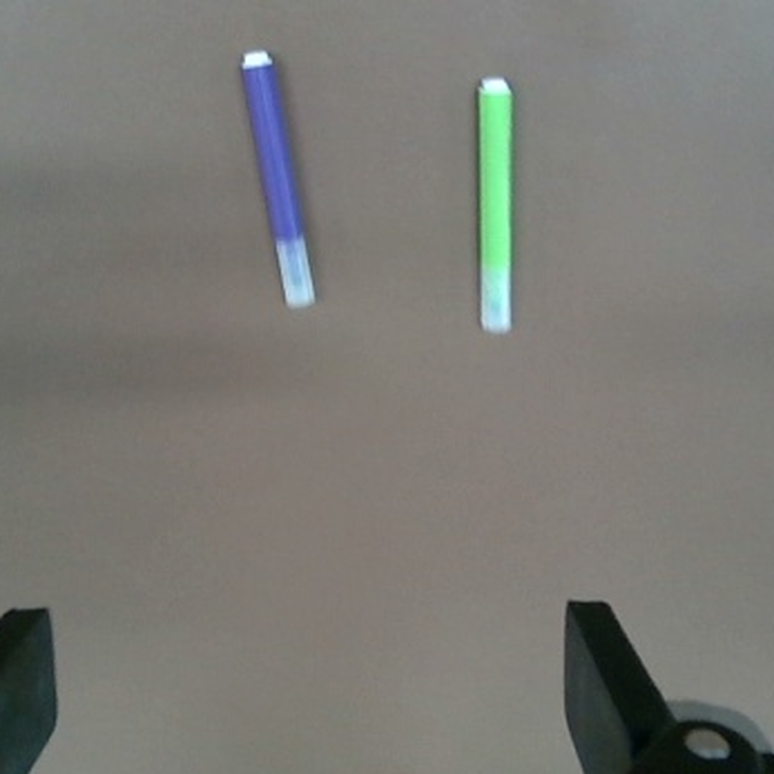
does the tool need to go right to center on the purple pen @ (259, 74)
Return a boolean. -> False
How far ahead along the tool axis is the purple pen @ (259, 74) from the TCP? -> Approximately 0.284 meters.
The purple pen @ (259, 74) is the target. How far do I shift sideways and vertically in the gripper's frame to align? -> Left 0.045 meters, then up 0.149 meters.
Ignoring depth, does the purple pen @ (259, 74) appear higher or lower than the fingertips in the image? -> Higher.
